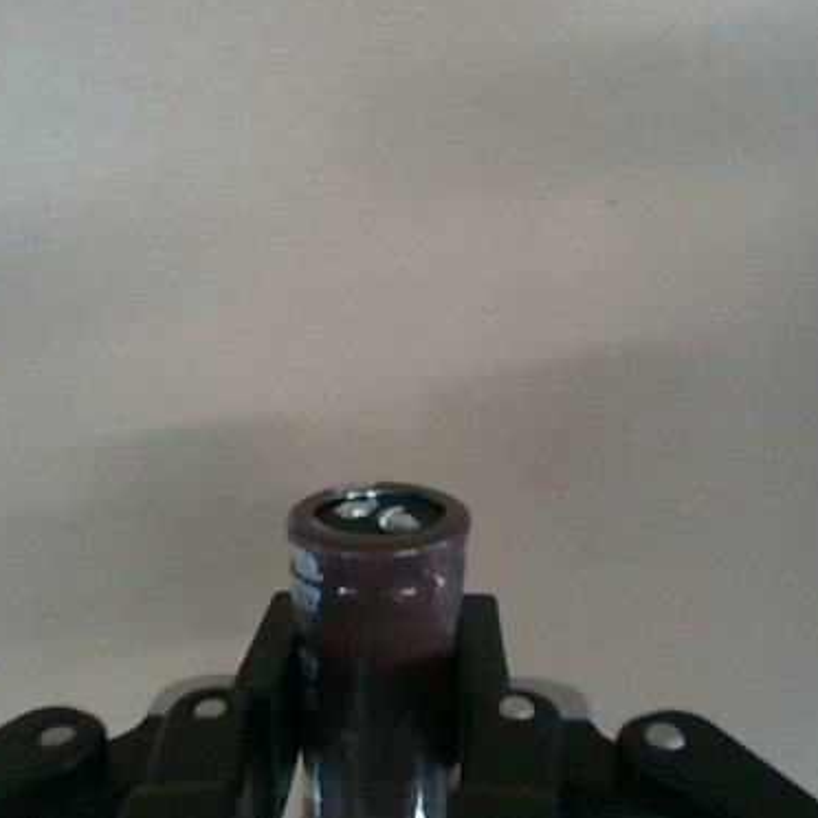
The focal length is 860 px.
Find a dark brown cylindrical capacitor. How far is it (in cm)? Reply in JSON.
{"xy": [377, 548], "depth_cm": 12.4}
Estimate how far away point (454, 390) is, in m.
0.231
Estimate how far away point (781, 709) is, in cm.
26.4
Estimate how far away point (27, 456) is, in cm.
23.2
